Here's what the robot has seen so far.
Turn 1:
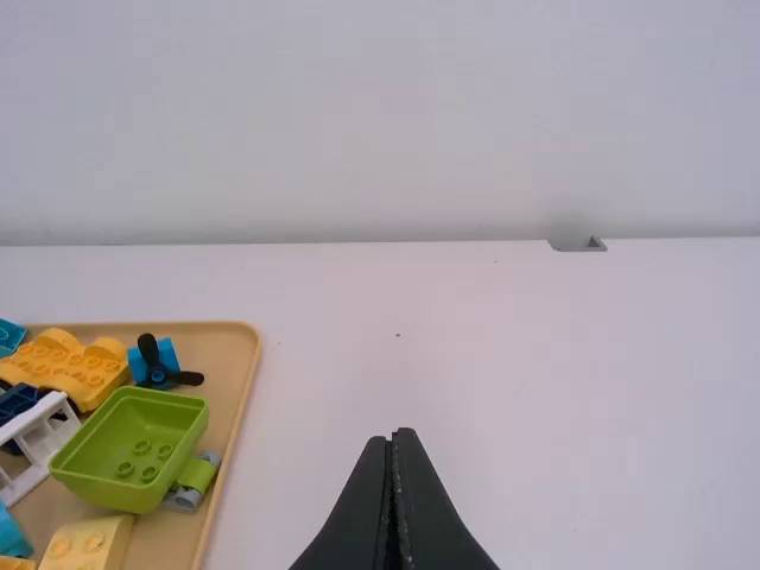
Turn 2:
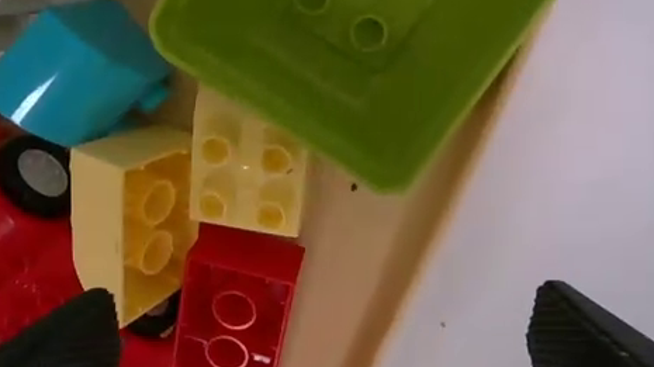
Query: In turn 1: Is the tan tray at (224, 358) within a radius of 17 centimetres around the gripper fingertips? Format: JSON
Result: {"value": false}
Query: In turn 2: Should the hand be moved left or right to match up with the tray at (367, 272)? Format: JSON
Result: {"value": "right"}
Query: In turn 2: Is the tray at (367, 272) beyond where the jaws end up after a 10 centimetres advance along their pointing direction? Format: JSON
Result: {"value": false}
